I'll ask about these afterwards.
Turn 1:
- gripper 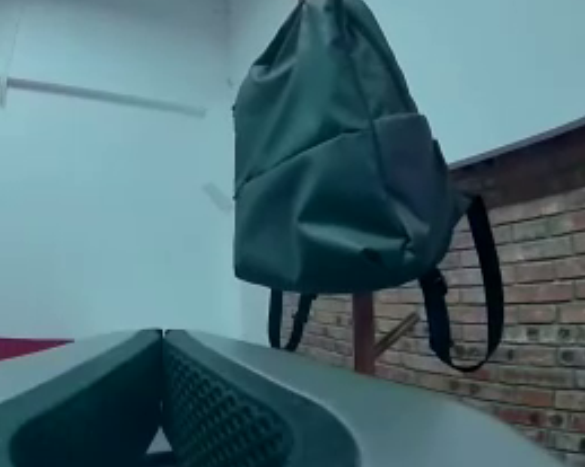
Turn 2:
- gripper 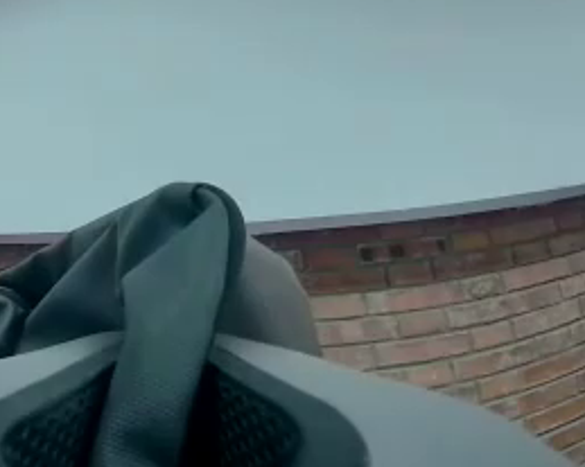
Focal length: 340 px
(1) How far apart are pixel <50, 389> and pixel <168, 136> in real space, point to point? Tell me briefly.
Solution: About 79.1 centimetres, straight-line.
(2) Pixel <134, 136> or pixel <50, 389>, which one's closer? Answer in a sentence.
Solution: It's pixel <50, 389>.
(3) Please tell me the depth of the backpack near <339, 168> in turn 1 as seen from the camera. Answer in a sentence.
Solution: The backpack near <339, 168> in turn 1 sits about 37.0 centimetres away.
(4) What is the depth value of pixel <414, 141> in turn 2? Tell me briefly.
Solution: 81.6 centimetres from the camera.
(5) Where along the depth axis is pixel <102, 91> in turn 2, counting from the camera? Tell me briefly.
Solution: 79.6 centimetres or so.
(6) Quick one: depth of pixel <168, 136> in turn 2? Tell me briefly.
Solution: Close to 76.6 centimetres.
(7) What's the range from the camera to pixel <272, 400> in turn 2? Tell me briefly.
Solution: Looks like 8.0 centimetres.
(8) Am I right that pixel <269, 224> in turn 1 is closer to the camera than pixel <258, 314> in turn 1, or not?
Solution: yes
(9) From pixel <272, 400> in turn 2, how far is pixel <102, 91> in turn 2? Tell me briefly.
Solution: 98.3 centimetres or so.
